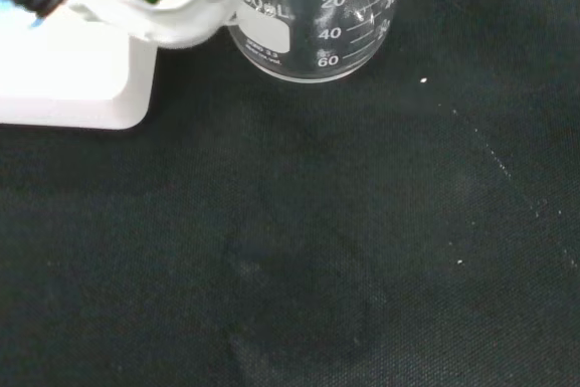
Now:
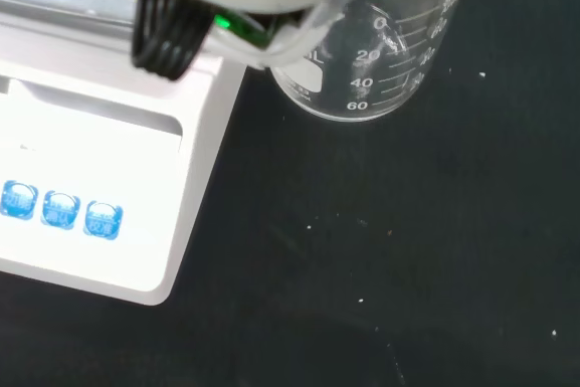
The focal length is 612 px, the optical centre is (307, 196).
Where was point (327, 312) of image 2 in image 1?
[378, 102]
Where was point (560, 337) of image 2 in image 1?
out of view
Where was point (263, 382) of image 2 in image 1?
[309, 208]
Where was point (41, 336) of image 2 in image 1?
out of view
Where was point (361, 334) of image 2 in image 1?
[433, 123]
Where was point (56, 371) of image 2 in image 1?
[4, 240]
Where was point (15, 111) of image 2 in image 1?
out of view
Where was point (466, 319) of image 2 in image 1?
[576, 79]
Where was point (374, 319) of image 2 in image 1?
[447, 101]
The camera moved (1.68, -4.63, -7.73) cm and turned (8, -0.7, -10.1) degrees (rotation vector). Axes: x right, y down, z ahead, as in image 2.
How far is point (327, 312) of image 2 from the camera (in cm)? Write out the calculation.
In image 1: (378, 102)
Lens distortion: small
With the camera's turn undone = (378, 102) rotated by (-8, 0.7, 10.1) degrees = (393, 202)
Disparity in y = 202 - 312 = -110 px
Pixels from centre = 202 - 196 = 6 px
Depth = (focal length * move down - pixels from centre * move ahead) / disparity = (612 * (-4.63) - 6 * (-7.73)) / (-110) = (-2833.56 - (-46.38)) / (-110) = -2787.18 / (-110) = 25.3 cm
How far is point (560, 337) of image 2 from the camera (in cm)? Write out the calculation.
In image 1: out of view, so can't triangulate
Depth ~ 26.3 cm
